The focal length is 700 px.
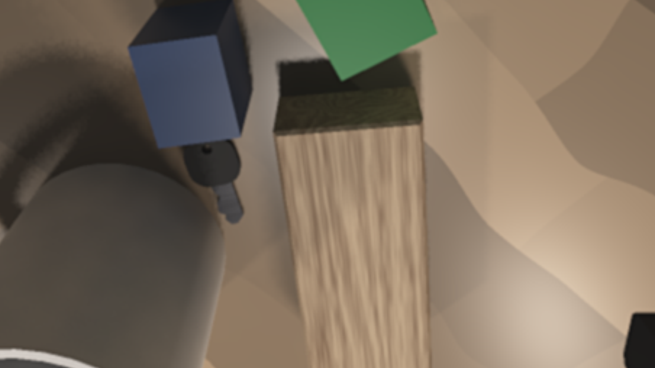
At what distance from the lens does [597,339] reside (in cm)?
31.5

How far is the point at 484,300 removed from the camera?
304mm

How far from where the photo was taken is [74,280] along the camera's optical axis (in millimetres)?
212

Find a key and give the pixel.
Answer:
(216, 173)

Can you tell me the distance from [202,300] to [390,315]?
0.234 feet

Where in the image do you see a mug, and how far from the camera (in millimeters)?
[83, 304], 204 millimeters

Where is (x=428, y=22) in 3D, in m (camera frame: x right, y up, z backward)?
(0.029, 0.046, -0.198)

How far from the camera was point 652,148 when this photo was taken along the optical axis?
26.5 centimetres

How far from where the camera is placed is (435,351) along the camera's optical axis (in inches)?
12.55

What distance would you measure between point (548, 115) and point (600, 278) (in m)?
0.085

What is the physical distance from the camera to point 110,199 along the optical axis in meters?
0.250

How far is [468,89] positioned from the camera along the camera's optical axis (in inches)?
9.96

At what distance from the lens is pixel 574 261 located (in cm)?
29.2

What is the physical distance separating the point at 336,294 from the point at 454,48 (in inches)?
3.94

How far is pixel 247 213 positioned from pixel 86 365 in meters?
0.104

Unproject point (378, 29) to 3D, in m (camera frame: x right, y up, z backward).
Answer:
(0.015, 0.044, -0.200)
